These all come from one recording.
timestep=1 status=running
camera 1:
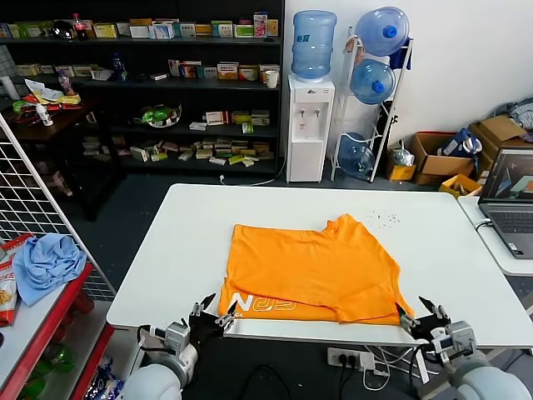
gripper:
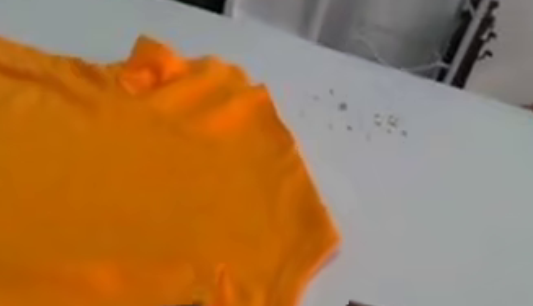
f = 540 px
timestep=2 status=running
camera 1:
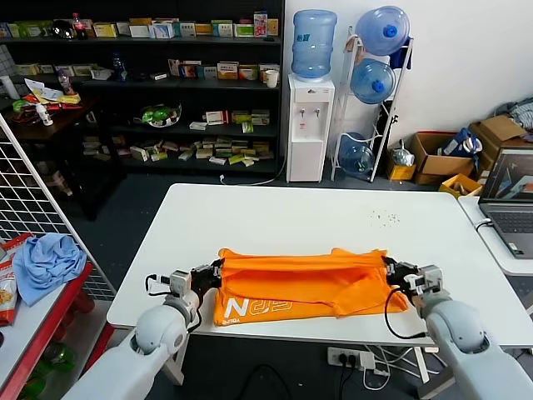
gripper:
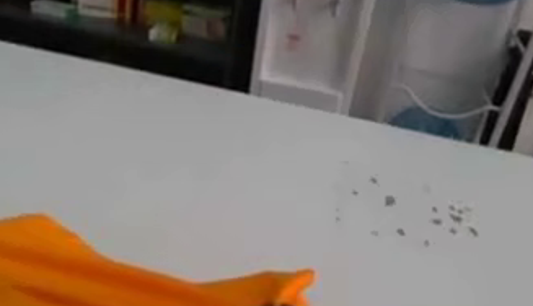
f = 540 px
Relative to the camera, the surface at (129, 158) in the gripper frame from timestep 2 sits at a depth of 451 mm.
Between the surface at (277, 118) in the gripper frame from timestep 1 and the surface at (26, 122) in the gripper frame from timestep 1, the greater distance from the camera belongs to the surface at (277, 118) in the gripper frame from timestep 1.
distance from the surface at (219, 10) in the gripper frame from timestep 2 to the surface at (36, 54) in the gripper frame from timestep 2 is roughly 1240 mm
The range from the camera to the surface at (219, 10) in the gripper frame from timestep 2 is 1803 mm.
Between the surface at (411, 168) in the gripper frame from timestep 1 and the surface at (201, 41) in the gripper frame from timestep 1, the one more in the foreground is the surface at (411, 168) in the gripper frame from timestep 1.
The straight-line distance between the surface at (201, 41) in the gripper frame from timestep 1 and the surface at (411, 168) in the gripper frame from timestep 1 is 280 mm.
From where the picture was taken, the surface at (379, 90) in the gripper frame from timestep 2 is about 1853 mm away.
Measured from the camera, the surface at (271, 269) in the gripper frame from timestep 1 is 350 mm away.
